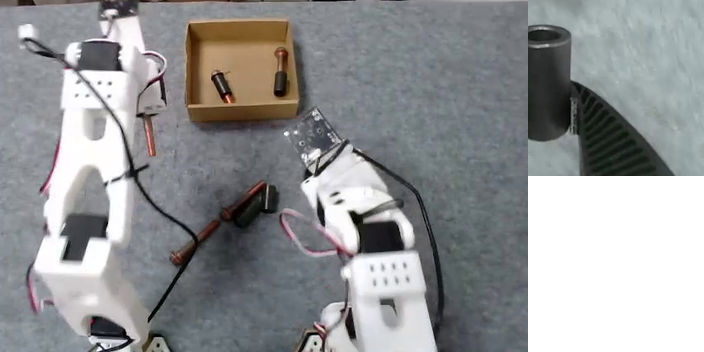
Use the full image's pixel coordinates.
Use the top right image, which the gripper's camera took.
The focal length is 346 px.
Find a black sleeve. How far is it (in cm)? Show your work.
Pixel: (542, 68)
Endpoints: (542, 24), (542, 141)
Apparent span = 141 - 24 = 117 px
Physical span ≈ 4.0 cm
Depth = focal length × physical span / apparent span = 346 × 4.0 / 117 = 11.8 cm
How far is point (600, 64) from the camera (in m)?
0.26
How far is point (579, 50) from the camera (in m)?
0.25
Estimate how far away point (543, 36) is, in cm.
11.9
